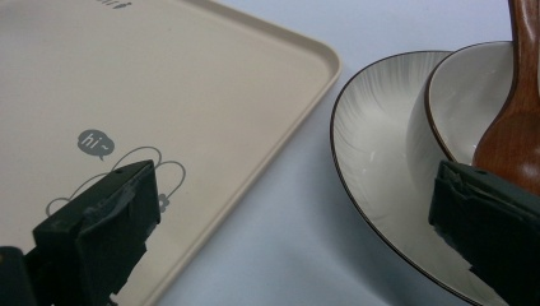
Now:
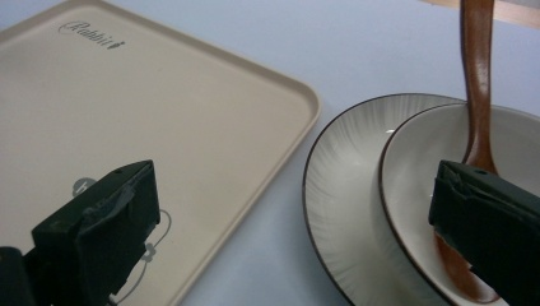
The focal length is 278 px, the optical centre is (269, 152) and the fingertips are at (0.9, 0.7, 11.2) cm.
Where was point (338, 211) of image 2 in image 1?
[366, 164]
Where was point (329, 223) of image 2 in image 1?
[360, 175]
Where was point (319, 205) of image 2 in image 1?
[348, 158]
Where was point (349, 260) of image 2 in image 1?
[384, 209]
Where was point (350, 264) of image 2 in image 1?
[385, 213]
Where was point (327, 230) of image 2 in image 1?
[359, 180]
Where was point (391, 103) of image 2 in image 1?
[416, 60]
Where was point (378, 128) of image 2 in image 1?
[402, 84]
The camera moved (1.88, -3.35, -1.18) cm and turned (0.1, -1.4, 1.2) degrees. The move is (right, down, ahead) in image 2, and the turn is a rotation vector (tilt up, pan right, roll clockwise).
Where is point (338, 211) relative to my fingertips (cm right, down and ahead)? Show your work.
Match in image 1: (366, 164)
Lens distortion: small
Without the rotation = (366, 164) rotated by (-0.1, 1.4, -1.2) degrees = (374, 162)
Disparity in y = 162 - 211 = -49 px
Pixels from centre = 162 - 152 = 10 px
Depth = (focal length * move down - pixels from centre * move ahead) / disparity = (278 * (-3.35) - 10 * (-1.18)) / (-49) = (-931.3 - (-11.8)) / (-49) = -919.5 / (-49) = 18.8 cm
Right of the camera = (x - centre x) * depth / focal length = (338 - 269) * 18.8 / 278 = 4.7 cm
Down from the camera = (y - centre y) * depth / focal length = (211 - 152) * 18.8 / 278 = 4.0 cm
From the fingertips = (right, down, depth) - fingertips = (4.7, 4.0, 18.8) - (0.9, 0.7, 11.2) = (3.8, 3.3, 7.6) cm
Between the fingers? no
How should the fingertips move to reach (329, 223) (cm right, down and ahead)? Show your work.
Match in image 1: (360, 175)
Lens distortion: small
Without the rotation = (360, 175) rotated by (-0.1, 1.4, -1.2) degrees = (368, 174)
Disparity in y = 174 - 223 = -49 px
Pixels from centre = 174 - 152 = 22 px
Depth = (focal length * move down - pixels from centre * move ahead) / disparity = (278 * (-3.35) - 22 * (-1.18)) / (-49) = (-931.3 - (-25.96)) / (-49) = -905.34 / (-49) = 18.5 cm
Right of the camera = (x - centre x) * depth / focal length = (329 - 269) * 18.5 / 278 = 4.0 cm
Down from the camera = (y - centre y) * depth / focal length = (223 - 152) * 18.5 / 278 = 4.7 cm
From the fingertips = (right, down, depth) - fingertips = (4.0, 4.7, 18.5) - (0.9, 0.7, 11.2) = (3.1, 4.0, 7.3) cm
Between the fingers? no
